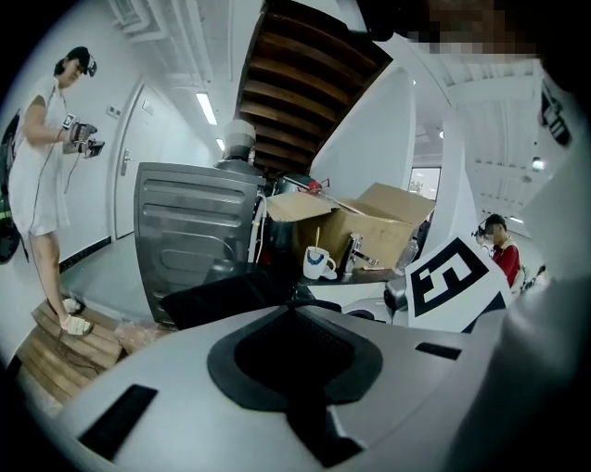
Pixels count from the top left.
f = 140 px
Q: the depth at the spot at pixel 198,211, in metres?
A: 0.464 metres
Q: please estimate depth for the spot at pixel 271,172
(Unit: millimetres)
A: 2323 millimetres
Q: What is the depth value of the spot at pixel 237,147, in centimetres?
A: 124.8 centimetres
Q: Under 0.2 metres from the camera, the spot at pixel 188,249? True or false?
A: False
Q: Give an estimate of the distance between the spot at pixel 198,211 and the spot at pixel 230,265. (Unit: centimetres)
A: 25.5 centimetres
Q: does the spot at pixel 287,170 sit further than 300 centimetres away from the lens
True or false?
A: False
